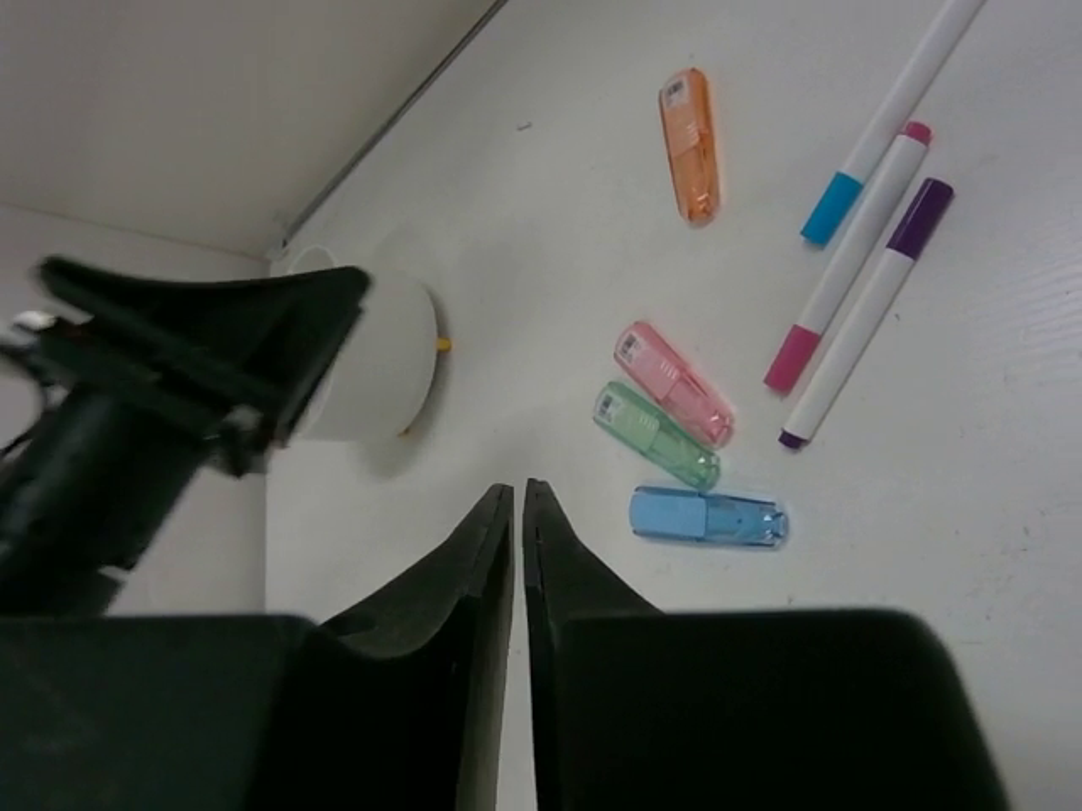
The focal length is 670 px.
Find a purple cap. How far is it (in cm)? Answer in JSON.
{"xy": [934, 198], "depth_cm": 26.0}
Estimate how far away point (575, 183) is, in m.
0.43
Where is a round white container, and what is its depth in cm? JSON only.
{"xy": [374, 389], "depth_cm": 47.9}
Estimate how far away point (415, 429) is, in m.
0.55
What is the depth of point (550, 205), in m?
0.45
